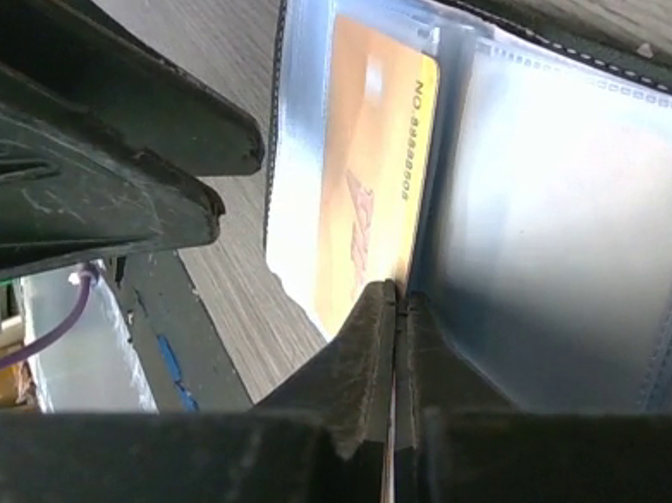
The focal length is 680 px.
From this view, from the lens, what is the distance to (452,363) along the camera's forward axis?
3.82 inches

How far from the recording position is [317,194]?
0.181 metres

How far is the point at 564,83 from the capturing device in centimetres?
10.8

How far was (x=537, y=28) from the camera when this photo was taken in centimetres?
11.6

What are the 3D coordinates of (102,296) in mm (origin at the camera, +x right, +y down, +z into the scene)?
(-160, 30, 484)

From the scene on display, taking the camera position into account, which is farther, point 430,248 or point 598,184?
point 430,248

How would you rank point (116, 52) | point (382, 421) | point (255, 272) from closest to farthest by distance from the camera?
point (382, 421) → point (116, 52) → point (255, 272)

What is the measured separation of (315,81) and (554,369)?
0.314 ft

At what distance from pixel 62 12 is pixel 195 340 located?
0.611ft

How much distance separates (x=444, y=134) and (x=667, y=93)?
0.167 ft

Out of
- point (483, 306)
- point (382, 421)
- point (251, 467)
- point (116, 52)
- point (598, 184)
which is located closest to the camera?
point (251, 467)

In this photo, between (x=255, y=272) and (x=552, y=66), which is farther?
(x=255, y=272)

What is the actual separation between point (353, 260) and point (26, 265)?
0.074 metres

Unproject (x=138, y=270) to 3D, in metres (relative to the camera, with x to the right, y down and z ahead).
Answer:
(-0.109, 0.010, 0.389)

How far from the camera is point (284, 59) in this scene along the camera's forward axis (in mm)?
187

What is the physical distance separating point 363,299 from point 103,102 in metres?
0.094

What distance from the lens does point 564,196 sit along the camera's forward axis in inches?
4.41

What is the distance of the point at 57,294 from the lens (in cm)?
65.7

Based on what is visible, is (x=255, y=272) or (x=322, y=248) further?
(x=255, y=272)

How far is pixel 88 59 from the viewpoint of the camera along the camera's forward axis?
0.568 feet

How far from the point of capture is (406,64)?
0.136 metres

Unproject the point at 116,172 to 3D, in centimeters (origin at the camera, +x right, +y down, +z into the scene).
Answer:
(-4.6, -1.7, 14.6)

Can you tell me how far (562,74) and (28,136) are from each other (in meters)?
0.106
